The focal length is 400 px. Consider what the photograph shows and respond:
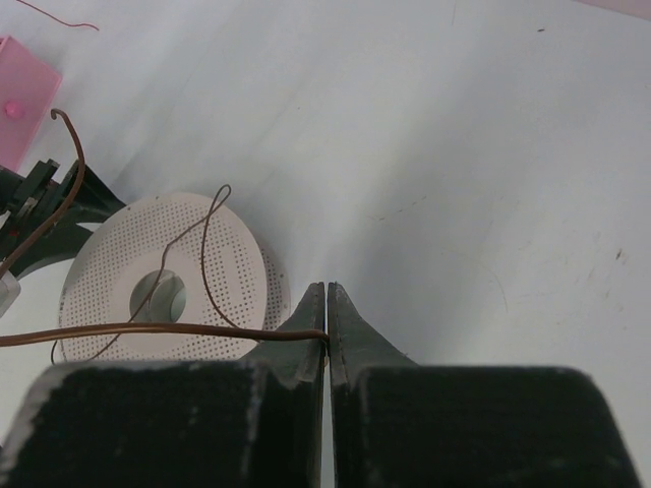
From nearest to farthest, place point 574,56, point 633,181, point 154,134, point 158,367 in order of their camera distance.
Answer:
point 158,367, point 633,181, point 574,56, point 154,134

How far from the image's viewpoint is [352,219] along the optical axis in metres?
0.402

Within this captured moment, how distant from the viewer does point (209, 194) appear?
0.441 m

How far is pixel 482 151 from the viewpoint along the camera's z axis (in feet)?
1.307

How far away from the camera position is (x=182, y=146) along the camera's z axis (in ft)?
1.533

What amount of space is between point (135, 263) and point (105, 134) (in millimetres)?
232

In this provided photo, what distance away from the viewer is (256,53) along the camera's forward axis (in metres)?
0.490

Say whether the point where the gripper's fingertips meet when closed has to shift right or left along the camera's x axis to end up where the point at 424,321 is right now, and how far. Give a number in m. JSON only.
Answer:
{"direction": "right", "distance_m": 0.088}

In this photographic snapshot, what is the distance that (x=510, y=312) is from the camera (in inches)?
13.72

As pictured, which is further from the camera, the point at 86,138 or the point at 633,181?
the point at 86,138

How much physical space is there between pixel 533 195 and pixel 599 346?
5.65 inches

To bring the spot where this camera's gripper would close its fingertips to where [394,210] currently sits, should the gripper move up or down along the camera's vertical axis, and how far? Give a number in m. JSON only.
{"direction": "up", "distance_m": 0.045}

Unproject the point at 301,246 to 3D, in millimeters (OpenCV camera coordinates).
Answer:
(-28, 7, 403)

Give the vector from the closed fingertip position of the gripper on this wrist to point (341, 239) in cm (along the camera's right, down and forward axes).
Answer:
(1.3, -1.7, 24.8)

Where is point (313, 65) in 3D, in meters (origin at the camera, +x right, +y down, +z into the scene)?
(-0.018, -0.204, 0.469)

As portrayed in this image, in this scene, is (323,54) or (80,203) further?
(323,54)

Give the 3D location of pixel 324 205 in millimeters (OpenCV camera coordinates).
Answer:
(-5, -34, 411)

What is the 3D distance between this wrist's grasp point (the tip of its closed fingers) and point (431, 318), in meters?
0.236

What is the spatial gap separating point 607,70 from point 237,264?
0.412 m

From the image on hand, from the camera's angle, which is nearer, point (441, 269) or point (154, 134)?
point (441, 269)

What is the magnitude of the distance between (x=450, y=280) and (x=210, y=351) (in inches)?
8.64

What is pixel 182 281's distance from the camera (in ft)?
1.121

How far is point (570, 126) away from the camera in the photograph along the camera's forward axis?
389mm

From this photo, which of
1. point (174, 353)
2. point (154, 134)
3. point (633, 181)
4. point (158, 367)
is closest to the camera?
point (158, 367)

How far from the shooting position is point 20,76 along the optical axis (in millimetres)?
491

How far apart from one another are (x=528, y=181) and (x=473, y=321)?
0.146 m

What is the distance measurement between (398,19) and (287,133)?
19.0 centimetres
